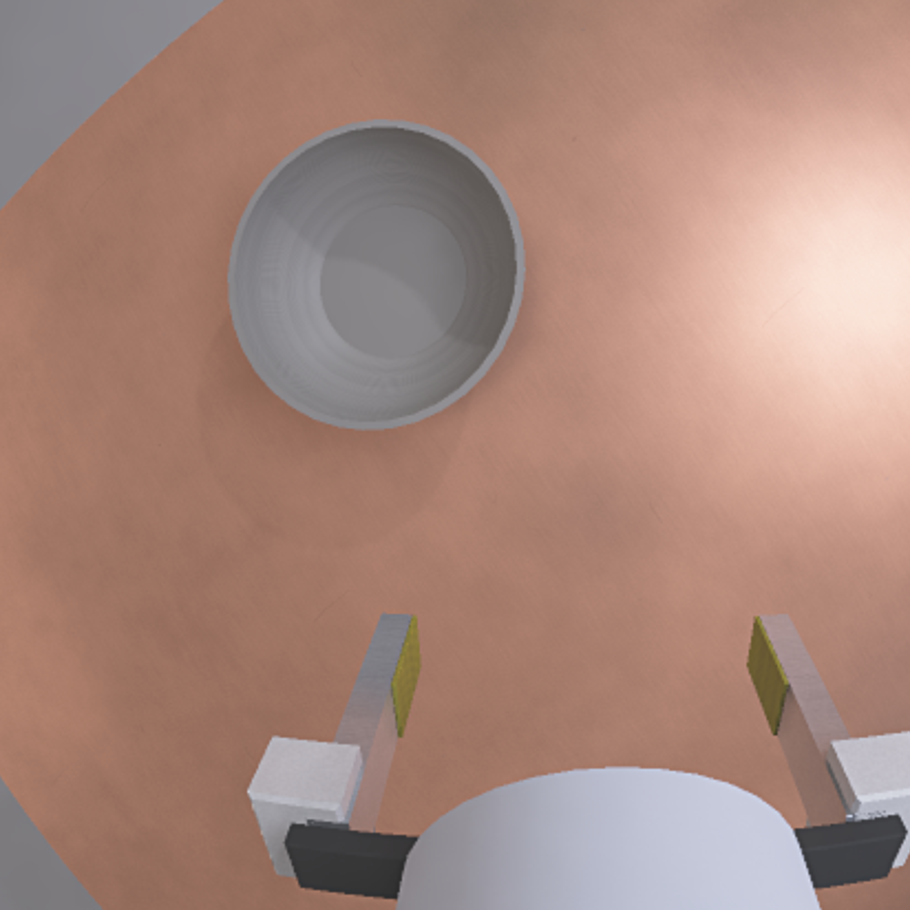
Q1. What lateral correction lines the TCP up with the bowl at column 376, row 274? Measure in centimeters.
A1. 8.1 cm to the left

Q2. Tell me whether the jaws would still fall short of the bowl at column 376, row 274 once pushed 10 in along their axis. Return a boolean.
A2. false

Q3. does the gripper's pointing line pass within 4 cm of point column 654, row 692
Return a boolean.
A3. false

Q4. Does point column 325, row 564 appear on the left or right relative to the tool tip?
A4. left

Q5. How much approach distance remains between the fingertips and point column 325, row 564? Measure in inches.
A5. ~4.3 in

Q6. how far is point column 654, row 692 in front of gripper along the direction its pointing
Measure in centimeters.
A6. ~8.9 cm

